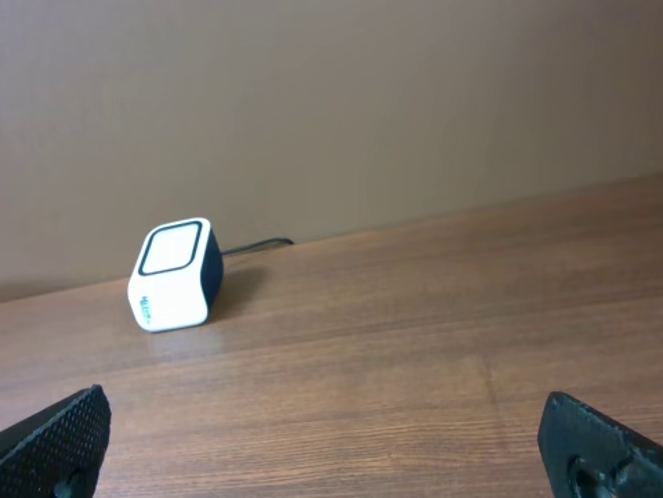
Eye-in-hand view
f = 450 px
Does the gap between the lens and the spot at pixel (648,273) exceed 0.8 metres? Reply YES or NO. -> NO
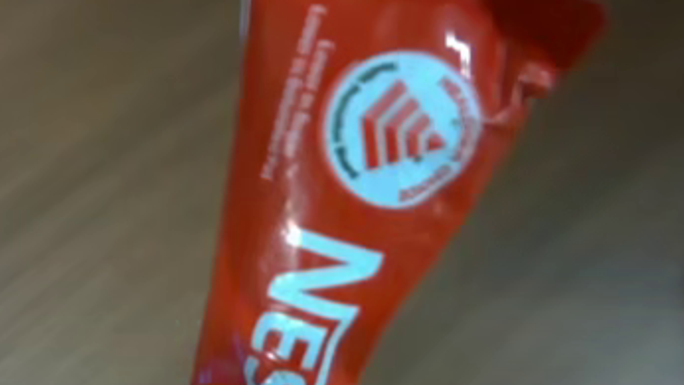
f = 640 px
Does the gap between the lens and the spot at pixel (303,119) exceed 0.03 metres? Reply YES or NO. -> YES
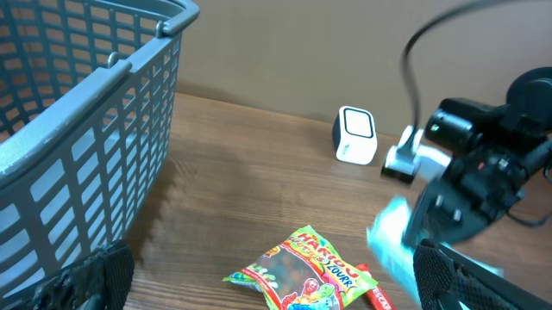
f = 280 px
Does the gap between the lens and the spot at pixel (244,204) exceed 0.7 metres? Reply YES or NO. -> NO
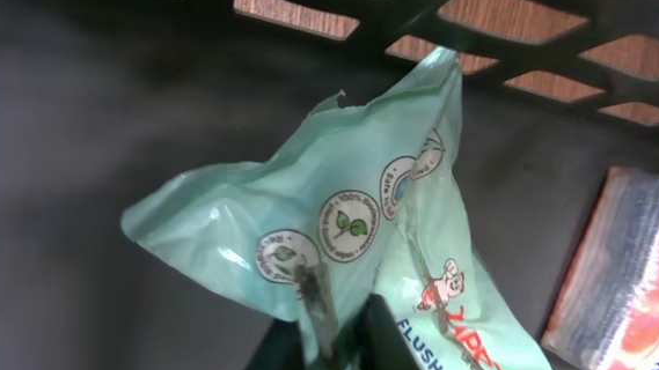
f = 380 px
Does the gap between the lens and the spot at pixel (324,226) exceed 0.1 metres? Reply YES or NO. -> NO
